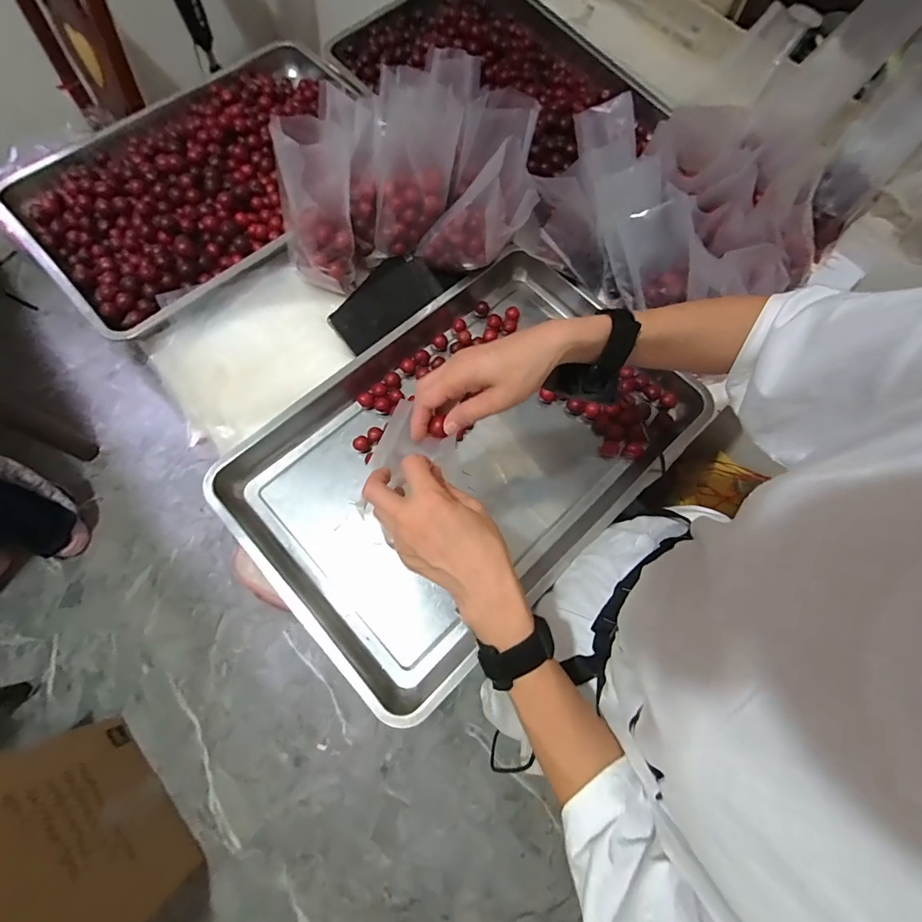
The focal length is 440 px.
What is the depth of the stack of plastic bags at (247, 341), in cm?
65.2
